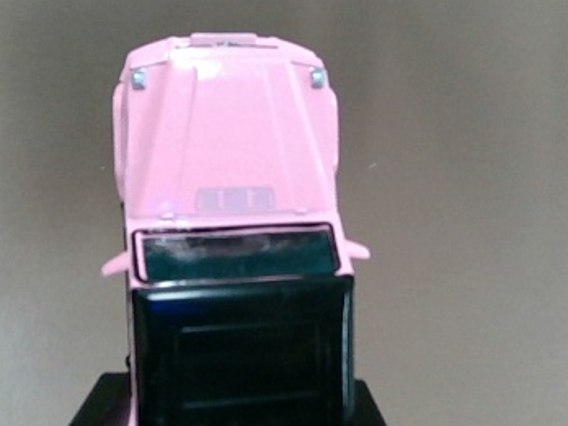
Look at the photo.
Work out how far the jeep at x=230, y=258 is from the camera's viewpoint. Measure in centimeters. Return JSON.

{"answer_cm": 13.5}

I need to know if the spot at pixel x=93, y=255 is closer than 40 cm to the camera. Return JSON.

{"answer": true}

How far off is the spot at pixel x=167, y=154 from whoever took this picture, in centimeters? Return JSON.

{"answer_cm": 14.0}

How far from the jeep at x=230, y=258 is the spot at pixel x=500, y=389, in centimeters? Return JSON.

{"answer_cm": 24.5}

